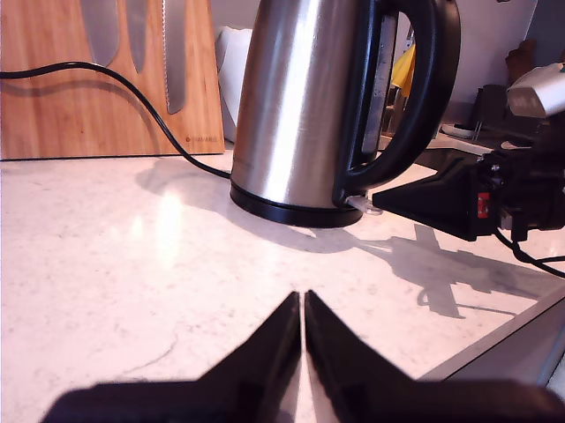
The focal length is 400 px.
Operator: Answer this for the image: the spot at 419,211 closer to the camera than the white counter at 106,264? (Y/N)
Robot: N.
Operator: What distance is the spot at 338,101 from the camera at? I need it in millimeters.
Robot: About 350 millimeters.
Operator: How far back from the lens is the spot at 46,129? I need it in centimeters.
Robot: About 46.8 centimeters.
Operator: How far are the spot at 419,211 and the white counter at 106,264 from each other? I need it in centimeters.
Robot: About 24.8 centimeters.
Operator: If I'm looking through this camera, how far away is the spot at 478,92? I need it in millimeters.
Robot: About 1231 millimeters.
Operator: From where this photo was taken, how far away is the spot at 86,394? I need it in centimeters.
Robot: About 5.7 centimeters.
